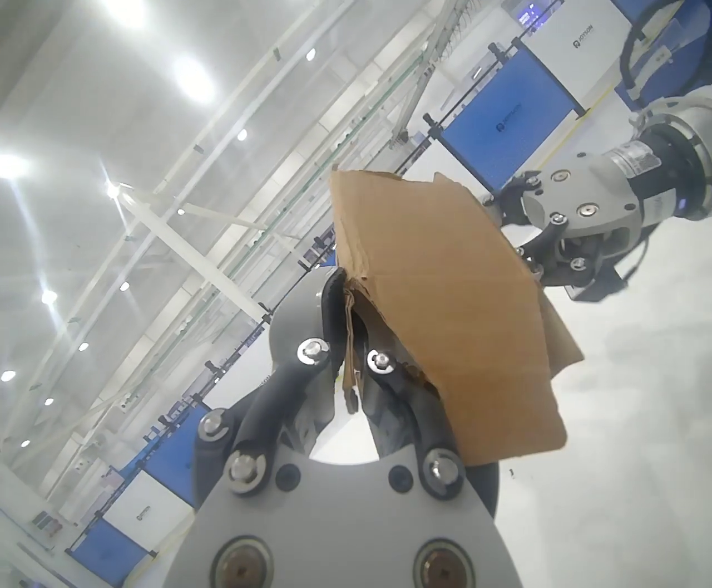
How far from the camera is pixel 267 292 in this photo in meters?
5.847

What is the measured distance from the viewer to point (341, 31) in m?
4.522

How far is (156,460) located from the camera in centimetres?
375.9

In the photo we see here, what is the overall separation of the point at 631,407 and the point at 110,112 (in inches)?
204.03

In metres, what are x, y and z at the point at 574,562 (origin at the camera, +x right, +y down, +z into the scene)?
(0.182, 0.214, 0.183)

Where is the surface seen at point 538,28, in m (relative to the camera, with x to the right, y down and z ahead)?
(2.186, -3.005, 2.677)

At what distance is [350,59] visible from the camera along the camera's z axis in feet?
16.463

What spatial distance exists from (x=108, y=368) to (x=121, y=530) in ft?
9.548

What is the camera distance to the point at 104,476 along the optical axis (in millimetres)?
4230

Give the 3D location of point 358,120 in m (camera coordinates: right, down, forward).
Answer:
(0.277, -3.793, 5.720)

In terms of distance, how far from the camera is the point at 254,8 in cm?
341.6

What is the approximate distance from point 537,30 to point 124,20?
4.762 m

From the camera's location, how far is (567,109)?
283.5 centimetres

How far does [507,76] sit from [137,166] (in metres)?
5.200

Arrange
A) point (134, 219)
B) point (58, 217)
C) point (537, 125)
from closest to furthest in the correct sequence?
point (537, 125)
point (58, 217)
point (134, 219)

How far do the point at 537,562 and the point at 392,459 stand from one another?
0.927 feet

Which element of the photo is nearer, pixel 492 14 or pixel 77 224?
pixel 77 224

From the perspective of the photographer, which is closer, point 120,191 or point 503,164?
point 503,164

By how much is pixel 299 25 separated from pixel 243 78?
1196mm

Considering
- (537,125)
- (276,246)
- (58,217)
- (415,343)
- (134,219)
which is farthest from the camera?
(276,246)

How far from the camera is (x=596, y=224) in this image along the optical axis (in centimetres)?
15.5

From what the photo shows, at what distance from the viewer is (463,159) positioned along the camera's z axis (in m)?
2.998

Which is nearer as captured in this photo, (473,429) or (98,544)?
(473,429)
